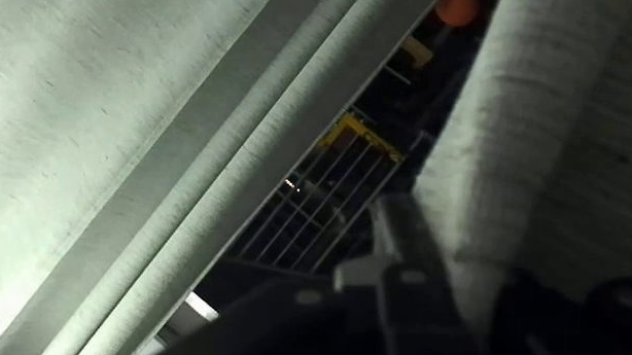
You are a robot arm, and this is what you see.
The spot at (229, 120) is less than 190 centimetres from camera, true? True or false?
true
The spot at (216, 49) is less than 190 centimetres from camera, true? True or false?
true
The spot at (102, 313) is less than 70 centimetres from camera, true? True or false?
false
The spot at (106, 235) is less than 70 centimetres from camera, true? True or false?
false
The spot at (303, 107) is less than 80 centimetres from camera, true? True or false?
false
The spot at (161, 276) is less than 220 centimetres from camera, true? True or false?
true
